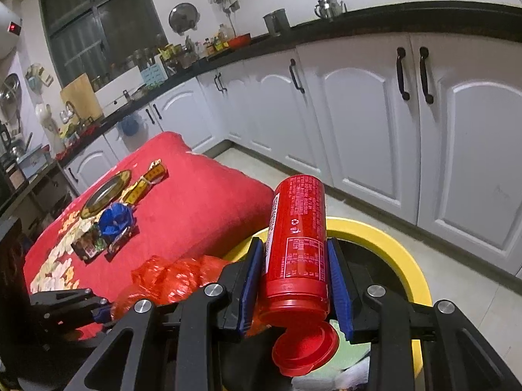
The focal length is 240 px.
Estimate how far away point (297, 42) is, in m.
0.638
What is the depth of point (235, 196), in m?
0.326
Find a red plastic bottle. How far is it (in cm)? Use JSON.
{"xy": [293, 302], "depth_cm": 8.9}
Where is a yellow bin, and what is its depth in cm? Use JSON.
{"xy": [355, 232], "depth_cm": 28.1}
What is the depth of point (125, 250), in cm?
28.7
